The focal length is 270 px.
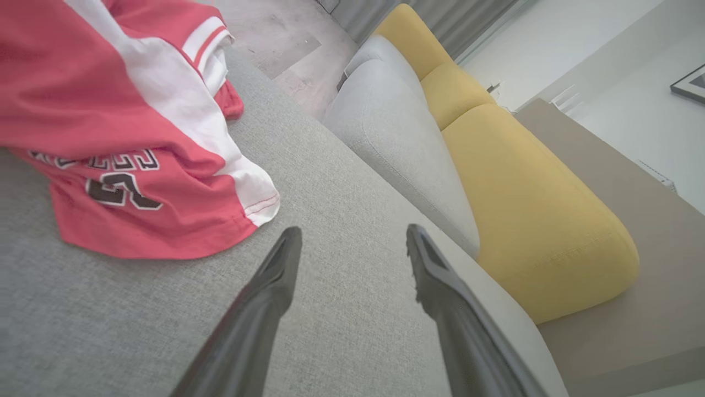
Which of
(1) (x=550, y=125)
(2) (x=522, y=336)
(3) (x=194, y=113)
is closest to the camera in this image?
(3) (x=194, y=113)

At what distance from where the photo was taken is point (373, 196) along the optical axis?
375 mm

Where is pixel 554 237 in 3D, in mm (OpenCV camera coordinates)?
(567, 76, 741)

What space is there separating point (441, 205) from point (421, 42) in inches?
92.17

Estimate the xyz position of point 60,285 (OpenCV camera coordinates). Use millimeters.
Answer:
(-134, 34, 117)

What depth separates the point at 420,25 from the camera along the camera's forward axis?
7.979 ft

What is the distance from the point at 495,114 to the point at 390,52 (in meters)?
1.050

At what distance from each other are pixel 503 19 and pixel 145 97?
12.755 feet

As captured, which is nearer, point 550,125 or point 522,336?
point 522,336

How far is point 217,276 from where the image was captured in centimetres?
16.7

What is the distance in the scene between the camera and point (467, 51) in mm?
3145

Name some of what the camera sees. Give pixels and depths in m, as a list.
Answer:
- wall (606, 50): 1.481 m

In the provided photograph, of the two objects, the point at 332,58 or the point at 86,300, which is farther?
the point at 332,58

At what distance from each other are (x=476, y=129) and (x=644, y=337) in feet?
3.439

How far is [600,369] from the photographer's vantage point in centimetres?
70.9

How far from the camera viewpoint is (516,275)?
0.779 metres

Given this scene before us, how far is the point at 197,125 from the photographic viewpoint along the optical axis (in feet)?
0.556

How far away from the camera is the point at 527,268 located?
0.763 metres
